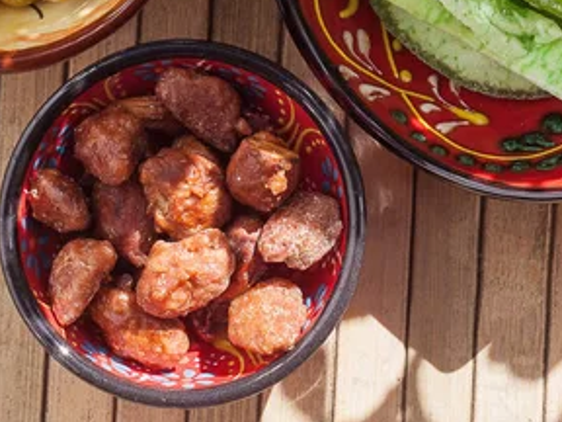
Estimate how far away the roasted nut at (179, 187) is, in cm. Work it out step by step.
Edge pixels: (183, 136), (207, 228)
True span ≈ 2.3 cm
Span in pixels = sqrt((207 - 183)^2 + (228 - 136)^2) = 95 px
Focal length ≈ 2540 px
Depth = focal length * true span / span in pixels = 2540 * 2.3 / 95 = 61.5 cm
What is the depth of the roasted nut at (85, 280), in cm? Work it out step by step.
Edge pixels: (110, 242), (54, 316)
True span ≈ 2.2 cm
Span in pixels = sqrt((110 - 54)^2 + (316 - 242)^2) = 93 px
Depth = focal length * true span / span in pixels = 2540 * 2.2 / 93 = 60.1 cm
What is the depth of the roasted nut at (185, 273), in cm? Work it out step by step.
Edge pixels: (139, 274), (233, 273)
True span ≈ 2.3 cm
Span in pixels = sqrt((233 - 139)^2 + (274 - 273)^2) = 94 px
Depth = focal length * true span / span in pixels = 2540 * 2.3 / 94 = 62.1 cm
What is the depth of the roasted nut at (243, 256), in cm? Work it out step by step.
Edge pixels: (244, 212), (239, 295)
True span ≈ 2.0 cm
Span in pixels = sqrt((244 - 239)^2 + (295 - 212)^2) = 83 px
Depth = focal length * true span / span in pixels = 2540 * 2.0 / 83 = 61.2 cm
